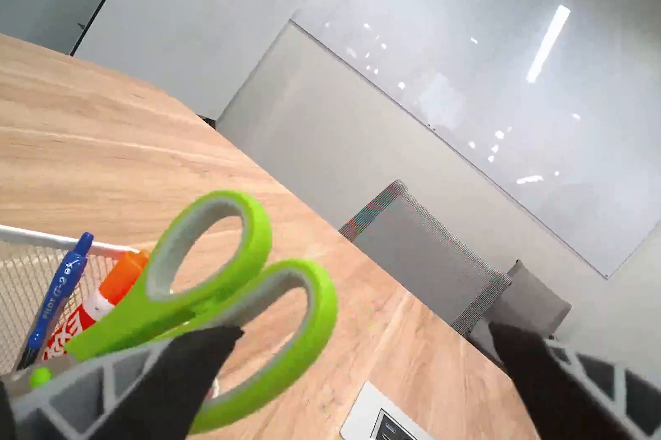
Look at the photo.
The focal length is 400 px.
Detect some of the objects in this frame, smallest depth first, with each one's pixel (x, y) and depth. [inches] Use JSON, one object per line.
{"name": "green scissors", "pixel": [241, 290], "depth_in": 4.4}
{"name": "orange marker", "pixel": [116, 284], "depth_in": 7.2}
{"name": "gray chair", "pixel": [394, 229], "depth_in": 46.6}
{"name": "gray chair", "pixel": [528, 304], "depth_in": 94.9}

